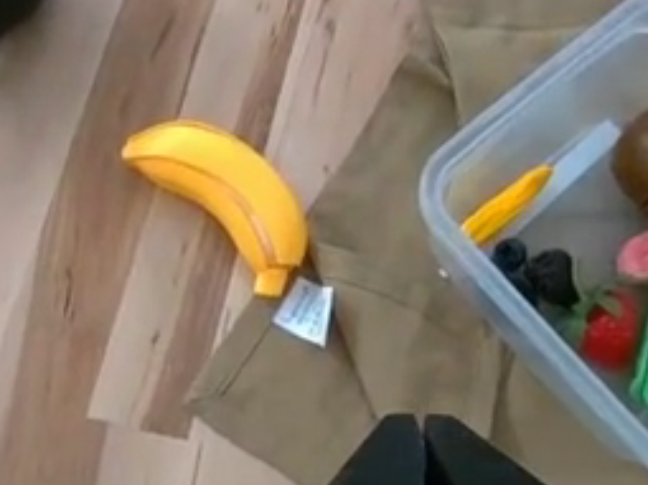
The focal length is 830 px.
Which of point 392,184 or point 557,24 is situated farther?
point 557,24

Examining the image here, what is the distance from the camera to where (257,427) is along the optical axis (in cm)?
35.5

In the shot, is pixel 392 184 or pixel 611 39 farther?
pixel 392 184

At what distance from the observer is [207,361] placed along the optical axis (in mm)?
364

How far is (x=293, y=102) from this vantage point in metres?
0.42

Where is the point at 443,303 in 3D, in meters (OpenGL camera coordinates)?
(0.055, -0.028, -0.372)

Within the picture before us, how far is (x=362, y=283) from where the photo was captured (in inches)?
14.23

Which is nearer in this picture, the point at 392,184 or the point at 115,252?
the point at 115,252

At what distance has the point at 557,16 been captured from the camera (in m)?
0.45

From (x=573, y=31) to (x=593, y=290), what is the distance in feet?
0.48

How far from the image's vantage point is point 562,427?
0.36 metres

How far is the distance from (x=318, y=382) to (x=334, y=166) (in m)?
0.11

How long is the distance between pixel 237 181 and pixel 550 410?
0.570 feet

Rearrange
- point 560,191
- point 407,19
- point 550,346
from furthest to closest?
point 407,19 > point 560,191 > point 550,346

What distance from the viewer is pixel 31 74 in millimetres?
409

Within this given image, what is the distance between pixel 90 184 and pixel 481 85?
7.82 inches

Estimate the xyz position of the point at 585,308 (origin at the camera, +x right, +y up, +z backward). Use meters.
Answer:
(0.121, -0.030, -0.373)

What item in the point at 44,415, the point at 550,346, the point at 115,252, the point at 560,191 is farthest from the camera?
the point at 560,191

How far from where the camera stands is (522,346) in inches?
13.99

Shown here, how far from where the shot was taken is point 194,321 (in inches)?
14.59

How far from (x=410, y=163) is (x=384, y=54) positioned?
0.06 metres

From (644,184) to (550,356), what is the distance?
11.4cm

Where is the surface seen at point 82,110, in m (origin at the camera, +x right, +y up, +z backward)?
(-0.115, 0.062, -0.405)
